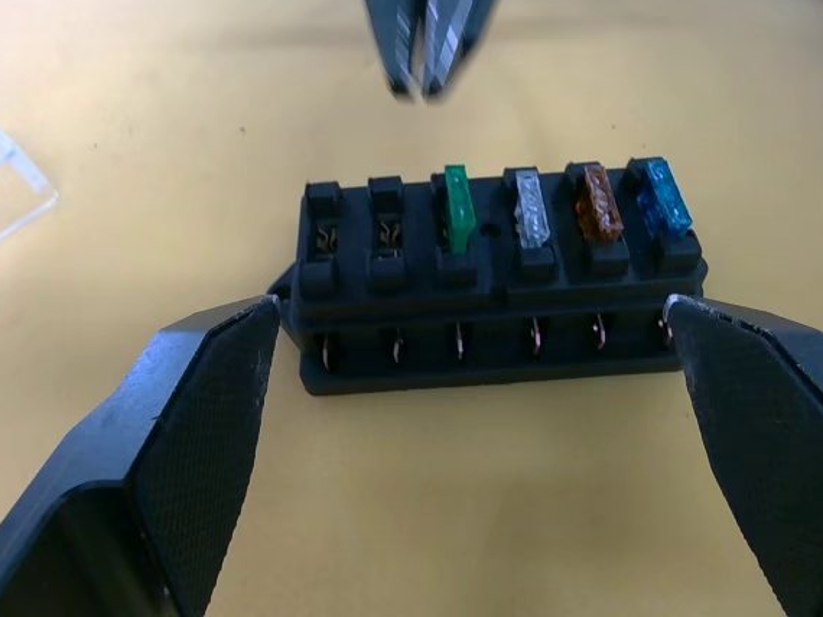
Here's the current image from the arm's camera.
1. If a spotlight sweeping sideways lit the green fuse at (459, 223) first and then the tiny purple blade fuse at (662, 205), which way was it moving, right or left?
right
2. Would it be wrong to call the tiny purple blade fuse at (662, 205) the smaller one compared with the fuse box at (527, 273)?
no
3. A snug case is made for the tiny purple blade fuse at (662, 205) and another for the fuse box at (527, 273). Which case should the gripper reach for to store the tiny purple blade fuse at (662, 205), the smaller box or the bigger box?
the smaller box
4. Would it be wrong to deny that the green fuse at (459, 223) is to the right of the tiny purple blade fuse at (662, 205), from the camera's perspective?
no
